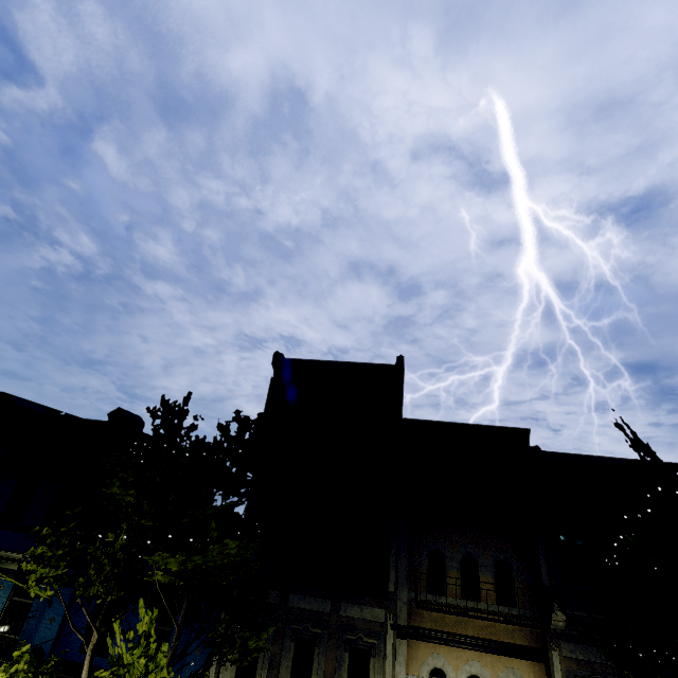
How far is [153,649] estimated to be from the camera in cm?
711

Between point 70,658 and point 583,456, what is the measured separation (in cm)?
1716

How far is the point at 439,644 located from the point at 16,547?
47.6 ft

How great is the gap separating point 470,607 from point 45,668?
10.0m

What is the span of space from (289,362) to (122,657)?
30.0 feet

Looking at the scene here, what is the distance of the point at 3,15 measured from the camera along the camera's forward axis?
79.2 metres

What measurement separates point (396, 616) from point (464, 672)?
210cm

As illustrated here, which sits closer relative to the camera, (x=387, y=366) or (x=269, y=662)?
(x=269, y=662)

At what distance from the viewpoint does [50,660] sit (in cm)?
622

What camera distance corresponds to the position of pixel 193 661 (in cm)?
973

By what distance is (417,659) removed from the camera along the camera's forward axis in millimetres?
9562

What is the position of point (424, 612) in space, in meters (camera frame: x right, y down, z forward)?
(2.52, 8.10, 10.02)

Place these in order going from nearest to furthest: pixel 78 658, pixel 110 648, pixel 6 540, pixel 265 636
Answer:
1. pixel 110 648
2. pixel 265 636
3. pixel 78 658
4. pixel 6 540

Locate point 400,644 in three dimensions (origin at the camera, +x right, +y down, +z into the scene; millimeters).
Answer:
(1761, 8685, 9633)

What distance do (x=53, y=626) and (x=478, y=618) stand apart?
12709 mm

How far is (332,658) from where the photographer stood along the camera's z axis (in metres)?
9.60

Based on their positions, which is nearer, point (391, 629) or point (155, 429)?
point (155, 429)

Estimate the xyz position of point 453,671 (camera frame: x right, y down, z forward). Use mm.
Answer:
(3171, 9162, 9352)

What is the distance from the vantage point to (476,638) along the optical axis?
9.48 m

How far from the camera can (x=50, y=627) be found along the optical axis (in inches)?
414

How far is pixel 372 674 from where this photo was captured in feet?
31.1

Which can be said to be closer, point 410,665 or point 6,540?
point 410,665

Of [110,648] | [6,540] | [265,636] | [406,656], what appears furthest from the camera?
[6,540]
